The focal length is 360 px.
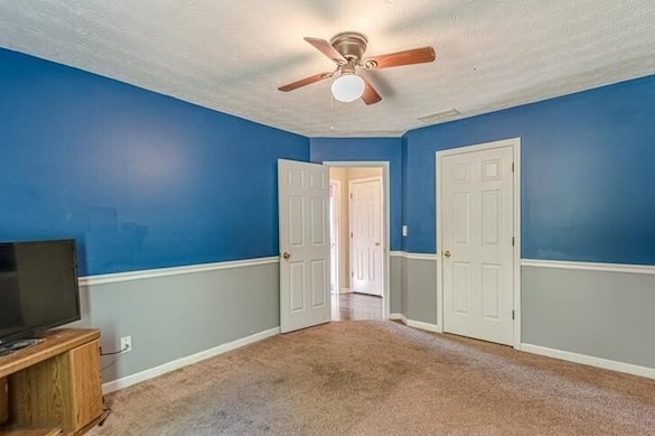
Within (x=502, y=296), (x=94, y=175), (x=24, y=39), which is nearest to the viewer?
(x=24, y=39)

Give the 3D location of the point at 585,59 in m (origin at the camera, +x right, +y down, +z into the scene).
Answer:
(1.75, -1.08, 2.52)

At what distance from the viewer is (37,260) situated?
1.98m

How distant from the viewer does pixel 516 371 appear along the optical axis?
2928mm

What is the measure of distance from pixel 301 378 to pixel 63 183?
223 centimetres

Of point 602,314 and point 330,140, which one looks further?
point 330,140

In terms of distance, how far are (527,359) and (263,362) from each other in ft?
7.67

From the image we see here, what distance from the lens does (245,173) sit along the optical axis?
3.68 meters

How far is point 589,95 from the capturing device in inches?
121

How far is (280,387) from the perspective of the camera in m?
2.65

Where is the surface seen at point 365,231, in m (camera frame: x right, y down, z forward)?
(0.63, 0.23, 6.07)

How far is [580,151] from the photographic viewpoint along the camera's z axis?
312 cm

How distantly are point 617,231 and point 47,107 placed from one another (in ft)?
14.1

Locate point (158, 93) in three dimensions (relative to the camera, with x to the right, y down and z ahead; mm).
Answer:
(-1405, -1028, 2941)

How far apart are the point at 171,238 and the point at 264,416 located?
162 cm

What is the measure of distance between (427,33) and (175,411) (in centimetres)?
284

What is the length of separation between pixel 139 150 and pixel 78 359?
156 cm

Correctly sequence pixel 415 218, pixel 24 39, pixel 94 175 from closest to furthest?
pixel 24 39 → pixel 94 175 → pixel 415 218

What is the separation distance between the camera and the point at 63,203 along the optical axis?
7.81 feet

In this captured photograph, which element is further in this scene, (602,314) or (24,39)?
(602,314)

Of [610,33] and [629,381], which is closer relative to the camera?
[610,33]

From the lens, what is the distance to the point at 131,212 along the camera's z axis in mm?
2740

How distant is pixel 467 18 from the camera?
198 cm
